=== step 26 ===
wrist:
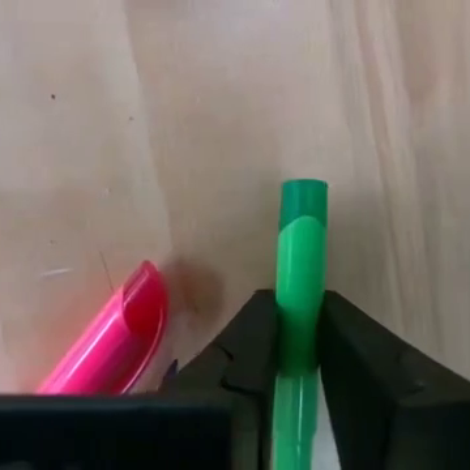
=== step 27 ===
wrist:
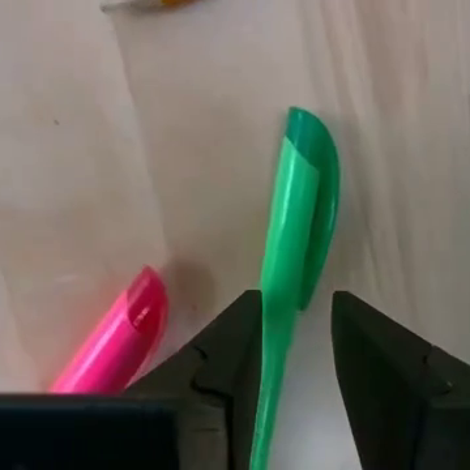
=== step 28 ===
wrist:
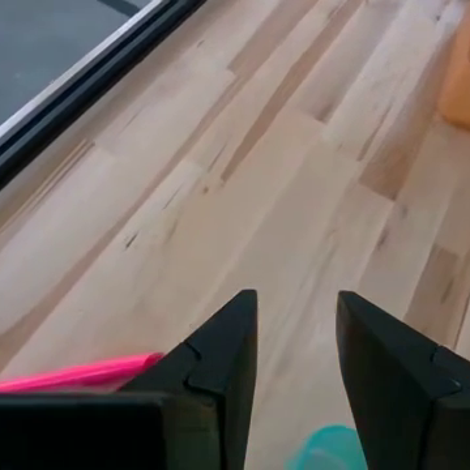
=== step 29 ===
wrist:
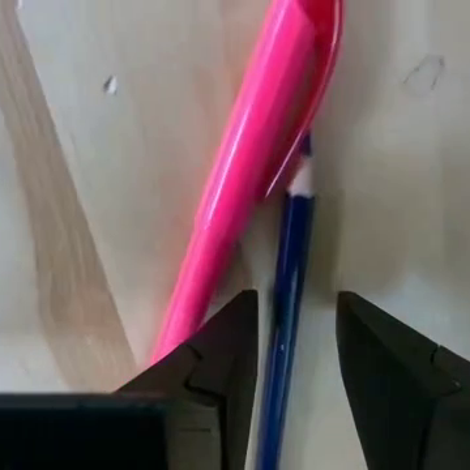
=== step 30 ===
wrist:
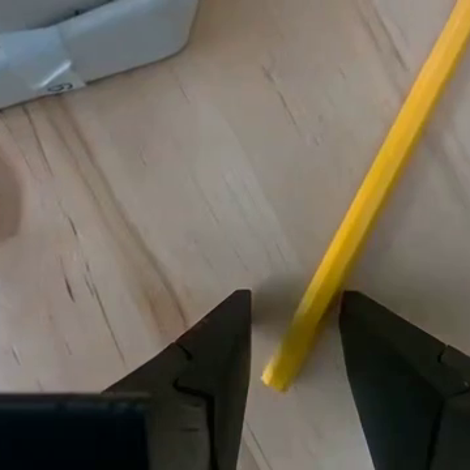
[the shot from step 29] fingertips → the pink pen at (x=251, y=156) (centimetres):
4.3
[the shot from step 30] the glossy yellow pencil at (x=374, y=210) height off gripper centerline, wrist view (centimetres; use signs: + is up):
2.5
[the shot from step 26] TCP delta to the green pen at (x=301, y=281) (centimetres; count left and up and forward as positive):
[0.2, 1.5, -1.3]
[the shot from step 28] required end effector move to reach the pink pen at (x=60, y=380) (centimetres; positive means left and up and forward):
[14.1, -12.1, 12.3]
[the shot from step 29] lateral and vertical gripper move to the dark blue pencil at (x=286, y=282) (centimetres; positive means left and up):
[0.5, 0.9]
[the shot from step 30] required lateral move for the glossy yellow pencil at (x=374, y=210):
right
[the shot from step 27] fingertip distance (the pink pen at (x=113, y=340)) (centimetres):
5.0
